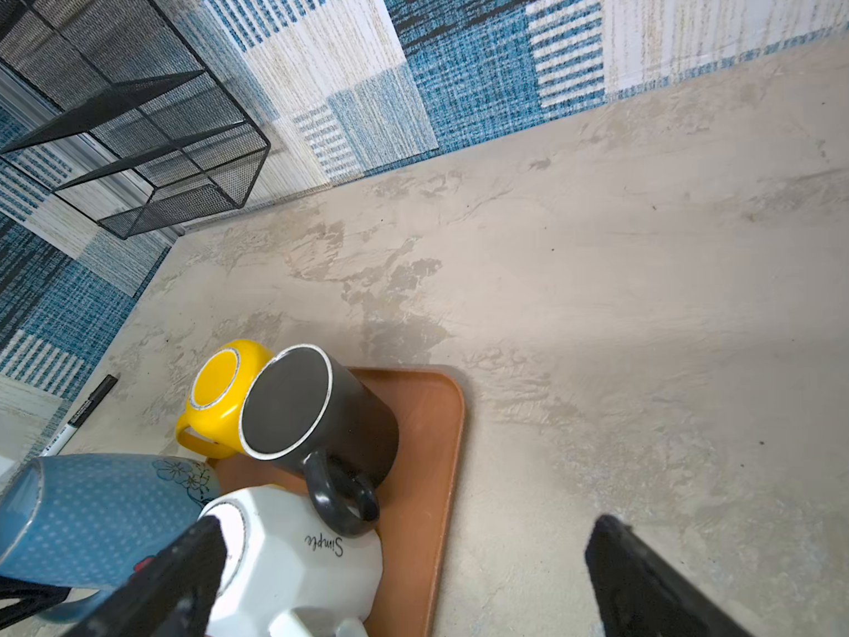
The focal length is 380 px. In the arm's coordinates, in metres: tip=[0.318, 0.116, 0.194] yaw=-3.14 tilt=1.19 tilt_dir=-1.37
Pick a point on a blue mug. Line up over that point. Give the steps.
Blue mug: at (101, 519)
Going straight down, the gripper lands at: (537, 599)
Offset right in the picture ≈ -0.235 m
Offset up in the picture ≈ 0.039 m
Picture right, in the arm's axes = (cos(yaw), sin(yaw)) = (cos(-3.14), sin(-3.14)) = (-1.000, -0.002)
Picture up, in the arm's axes = (-sin(yaw), cos(yaw)) = (0.002, -1.000)
Move = offset right × picture right + offset up × picture up = -0.235 × (-1.000, -0.002) + 0.039 × (0.002, -1.000) = (0.235, -0.039) m
Goal = tip + move = (0.318, 0.116) + (0.235, -0.039) = (0.553, 0.077) m
Distance to move = √(0.235² + (-0.039)²) = 0.238 m
Lined up before the move (within 0.02 m)? 0.238 ≥ 0.02, so no
